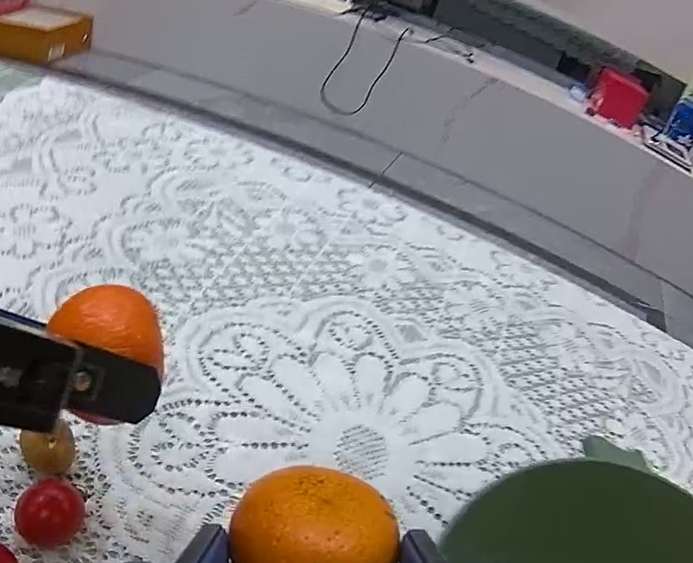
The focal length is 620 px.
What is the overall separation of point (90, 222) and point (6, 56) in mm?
1784

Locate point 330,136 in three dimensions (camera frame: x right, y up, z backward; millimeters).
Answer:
(-41, 401, -1726)

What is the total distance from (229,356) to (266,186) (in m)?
0.21

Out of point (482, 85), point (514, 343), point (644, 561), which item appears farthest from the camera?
point (482, 85)

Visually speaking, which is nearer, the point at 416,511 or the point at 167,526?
the point at 167,526

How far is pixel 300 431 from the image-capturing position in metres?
0.33

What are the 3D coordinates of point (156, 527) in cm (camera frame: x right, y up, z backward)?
(-8.4, -10.7, -25.6)

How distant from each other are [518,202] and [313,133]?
59.0 centimetres

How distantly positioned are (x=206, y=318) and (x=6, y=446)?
146 mm

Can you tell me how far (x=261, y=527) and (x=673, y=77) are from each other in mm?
1923

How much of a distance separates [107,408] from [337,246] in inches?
13.21

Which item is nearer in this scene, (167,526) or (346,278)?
(167,526)

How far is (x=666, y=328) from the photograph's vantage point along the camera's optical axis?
1.45 m

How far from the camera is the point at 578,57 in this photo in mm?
1771

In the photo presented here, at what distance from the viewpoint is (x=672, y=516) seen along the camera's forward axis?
0.24 metres

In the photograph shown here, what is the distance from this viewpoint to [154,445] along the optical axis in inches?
11.51

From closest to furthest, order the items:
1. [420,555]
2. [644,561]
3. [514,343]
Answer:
[420,555] < [644,561] < [514,343]

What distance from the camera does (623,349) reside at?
0.49 metres

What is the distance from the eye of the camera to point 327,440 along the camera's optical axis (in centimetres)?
32.3

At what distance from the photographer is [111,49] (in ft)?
6.25

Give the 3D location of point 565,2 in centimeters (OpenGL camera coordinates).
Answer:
(63.1, 83.0, -164.6)

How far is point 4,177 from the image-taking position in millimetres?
449

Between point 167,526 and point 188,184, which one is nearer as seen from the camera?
point 167,526
